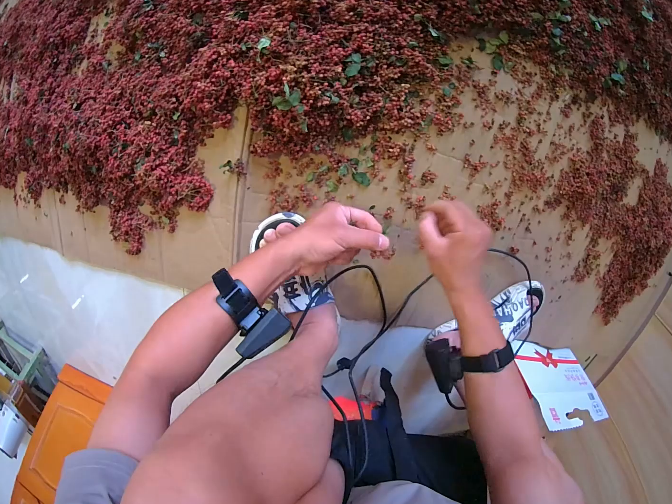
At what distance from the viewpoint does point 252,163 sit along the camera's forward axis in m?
0.416

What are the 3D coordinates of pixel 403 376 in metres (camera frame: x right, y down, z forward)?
(0.165, 0.307, 0.666)

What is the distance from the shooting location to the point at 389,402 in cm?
45.6

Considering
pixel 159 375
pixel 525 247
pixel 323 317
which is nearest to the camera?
pixel 159 375

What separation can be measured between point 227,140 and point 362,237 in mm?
251

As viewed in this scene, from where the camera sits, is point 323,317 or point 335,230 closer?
point 335,230

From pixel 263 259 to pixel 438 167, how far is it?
11.57 inches

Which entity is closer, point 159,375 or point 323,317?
point 159,375

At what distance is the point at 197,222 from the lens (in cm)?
46.0

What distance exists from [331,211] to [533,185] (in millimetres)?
361

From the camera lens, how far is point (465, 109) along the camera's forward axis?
37.7 cm

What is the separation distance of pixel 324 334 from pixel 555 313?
22.85 inches

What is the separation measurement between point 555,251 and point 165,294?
833 millimetres

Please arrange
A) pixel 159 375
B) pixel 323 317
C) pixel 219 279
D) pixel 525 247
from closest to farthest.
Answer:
1. pixel 159 375
2. pixel 219 279
3. pixel 323 317
4. pixel 525 247

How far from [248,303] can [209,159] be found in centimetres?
24.9

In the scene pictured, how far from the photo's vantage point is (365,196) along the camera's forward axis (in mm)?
451

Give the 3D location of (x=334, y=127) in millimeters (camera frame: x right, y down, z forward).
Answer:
(-4, -177, 392)

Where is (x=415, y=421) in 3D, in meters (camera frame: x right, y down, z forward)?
(0.235, 0.508, 0.755)

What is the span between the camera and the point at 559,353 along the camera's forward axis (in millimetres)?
621

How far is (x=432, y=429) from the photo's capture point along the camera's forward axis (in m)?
0.793

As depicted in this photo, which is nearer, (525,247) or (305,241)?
(305,241)

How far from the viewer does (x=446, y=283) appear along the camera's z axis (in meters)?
0.336

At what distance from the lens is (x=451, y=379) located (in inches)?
12.92
